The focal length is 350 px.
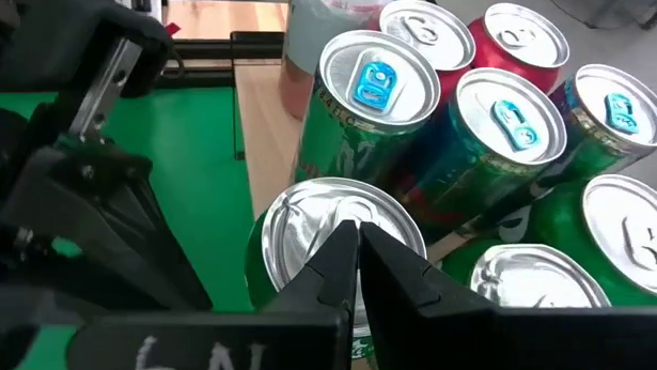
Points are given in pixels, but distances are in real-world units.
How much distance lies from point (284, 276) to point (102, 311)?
70mm

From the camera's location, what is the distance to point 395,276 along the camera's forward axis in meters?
0.070

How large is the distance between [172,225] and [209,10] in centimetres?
30.5

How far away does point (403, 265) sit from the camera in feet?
0.245

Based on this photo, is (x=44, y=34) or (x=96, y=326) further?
(x=44, y=34)

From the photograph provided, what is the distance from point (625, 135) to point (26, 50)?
21.3cm

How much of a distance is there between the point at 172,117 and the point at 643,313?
0.441m

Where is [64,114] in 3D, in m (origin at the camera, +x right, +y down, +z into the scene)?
(-0.098, -0.026, 0.127)

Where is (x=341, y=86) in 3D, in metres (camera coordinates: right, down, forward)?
(0.005, -0.037, 0.128)

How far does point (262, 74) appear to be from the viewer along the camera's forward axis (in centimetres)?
27.6

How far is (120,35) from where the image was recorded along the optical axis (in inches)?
5.25

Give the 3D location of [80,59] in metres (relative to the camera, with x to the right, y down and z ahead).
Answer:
(-0.087, -0.044, 0.120)

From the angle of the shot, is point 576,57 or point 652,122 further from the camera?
point 576,57

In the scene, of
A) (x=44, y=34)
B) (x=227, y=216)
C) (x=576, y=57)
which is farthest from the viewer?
(x=576, y=57)

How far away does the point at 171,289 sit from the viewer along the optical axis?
0.410ft

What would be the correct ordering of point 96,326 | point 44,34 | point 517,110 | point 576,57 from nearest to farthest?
1. point 96,326
2. point 44,34
3. point 517,110
4. point 576,57

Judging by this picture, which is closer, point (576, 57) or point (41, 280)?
point (41, 280)

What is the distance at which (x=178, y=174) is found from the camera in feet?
1.244

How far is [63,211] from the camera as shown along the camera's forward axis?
11.5 cm

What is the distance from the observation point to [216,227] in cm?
36.3

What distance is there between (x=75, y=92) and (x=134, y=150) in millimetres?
277

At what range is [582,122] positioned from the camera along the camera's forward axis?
0.138 metres

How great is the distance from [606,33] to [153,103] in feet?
9.487
